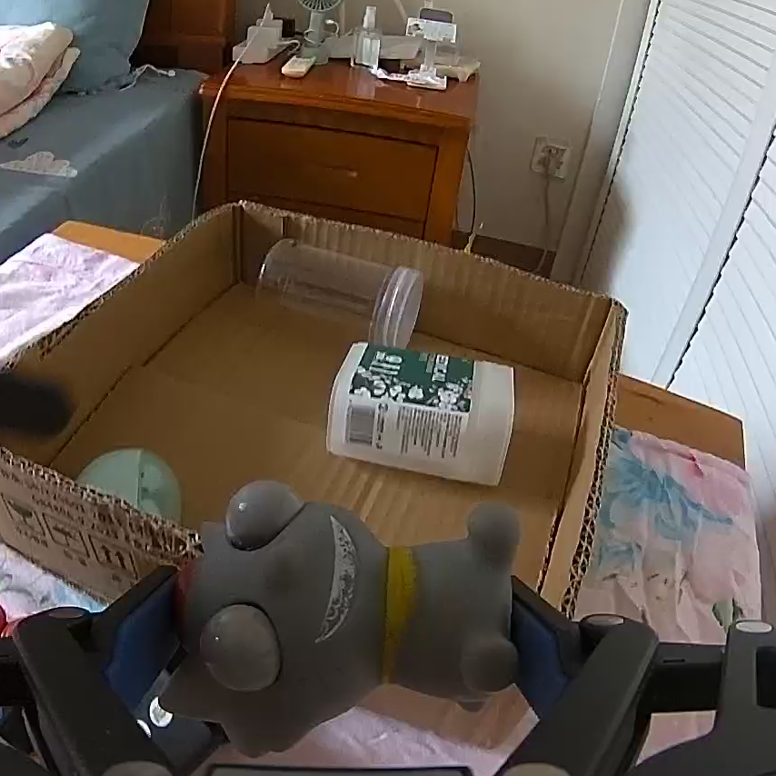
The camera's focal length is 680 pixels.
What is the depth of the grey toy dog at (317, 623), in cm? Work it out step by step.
Real size ≈ 5.8 cm
Edge pixels: (177, 610), (511, 642)
Apparent size = sqrt((511 - 177)^2 + (642 - 610)^2) = 336 px
Distance = focal length * real size / apparent size = 680 * 5.8 / 336 = 11.7 cm
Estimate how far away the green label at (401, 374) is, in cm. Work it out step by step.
Real size ≈ 5.3 cm
Edge pixels: (357, 367), (471, 386)
Apparent size = sqrt((471 - 357)^2 + (386 - 367)^2) = 116 px
Distance = focal length * real size / apparent size = 680 * 5.3 / 116 = 31.1 cm
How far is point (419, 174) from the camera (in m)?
1.092
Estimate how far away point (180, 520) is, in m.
0.293
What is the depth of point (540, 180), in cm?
142.9
